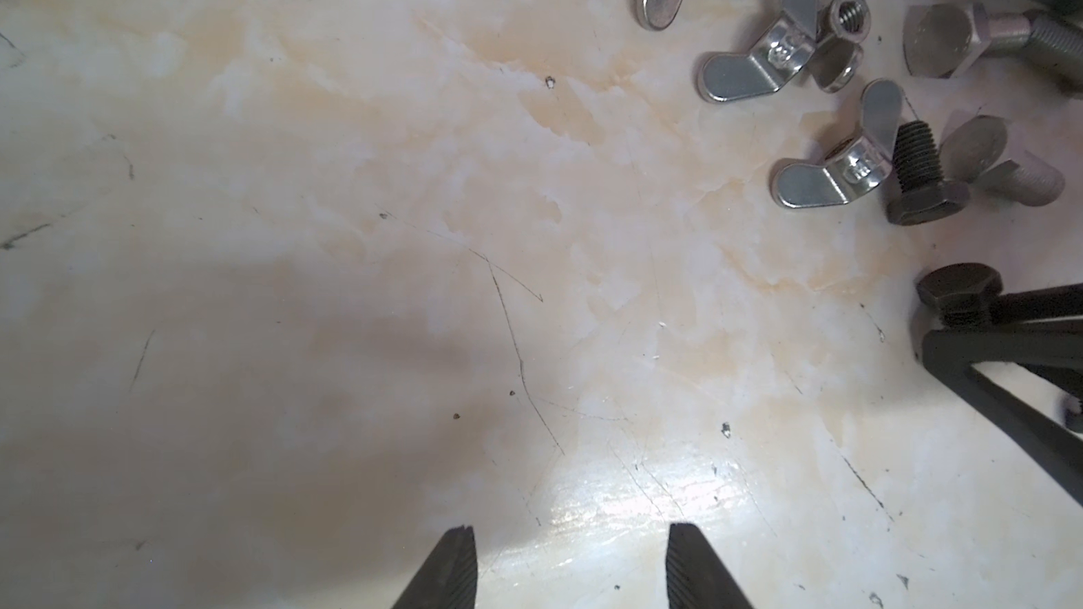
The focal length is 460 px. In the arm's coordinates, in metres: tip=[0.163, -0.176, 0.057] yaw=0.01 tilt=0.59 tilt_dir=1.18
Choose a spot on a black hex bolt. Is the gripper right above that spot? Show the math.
Black hex bolt: pixel (961, 287)
Where the gripper would land: (521, 486)
Gap right in the image ≈ 0.166 m
Gap up in the image ≈ 0.060 m
Image right, in the arm's axes = (cos(yaw), sin(yaw)) = (cos(0.01), sin(0.01)) = (1.000, 0.010)
Image up, in the arm's axes = (-sin(yaw), cos(yaw)) = (-0.010, 1.000)
Move = gap right × image right + gap up × image up = 0.166 × (1.000, 0.010) + 0.060 × (-0.010, 1.000) = (0.165, 0.062) m
Target = tip + move = (0.163, -0.176) + (0.165, 0.062) = (0.328, -0.114) m
Length of the move = √(0.165² + 0.062²) = 0.176 m
Lined up (within 0.02 m)? 0.176 ≥ 0.02, so no
